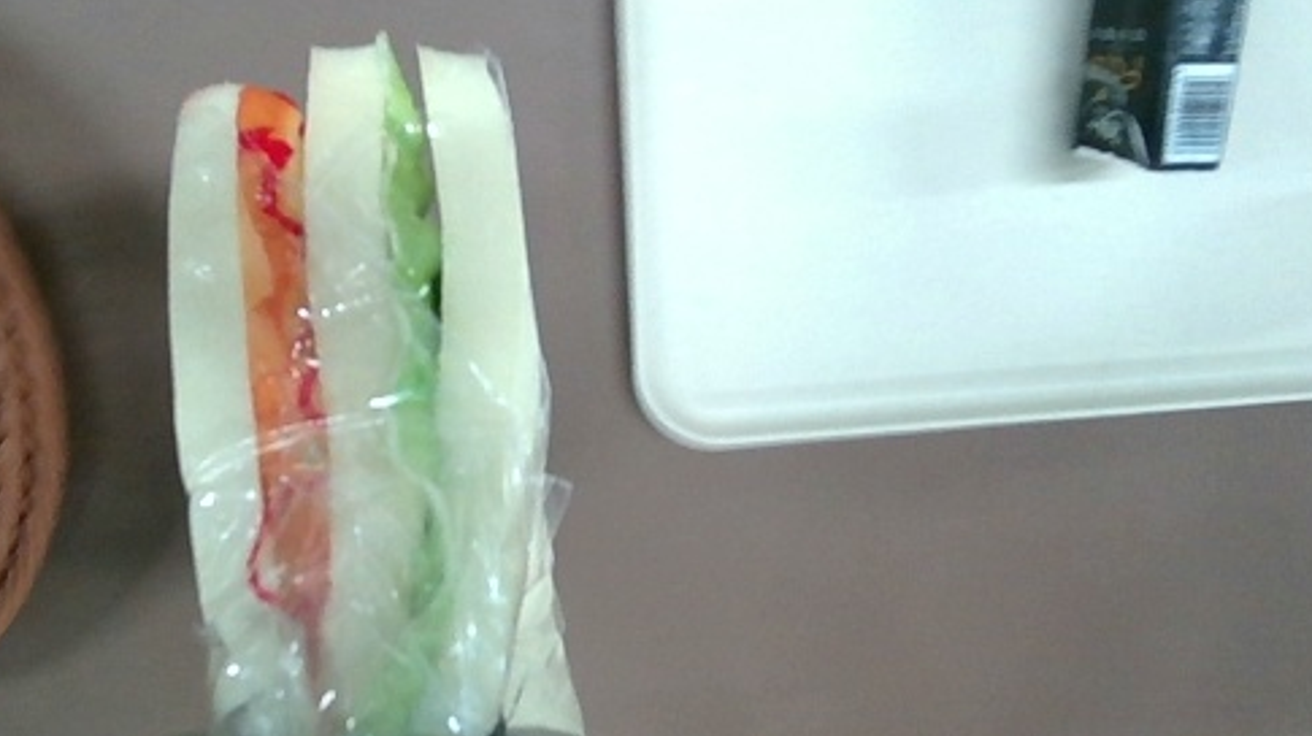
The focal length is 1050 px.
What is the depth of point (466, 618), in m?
0.122
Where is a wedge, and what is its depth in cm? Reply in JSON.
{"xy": [361, 566], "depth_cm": 12.1}
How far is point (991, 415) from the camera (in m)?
0.431
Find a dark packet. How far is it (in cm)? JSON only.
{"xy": [1164, 87], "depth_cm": 34.3}
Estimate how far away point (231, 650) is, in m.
0.117
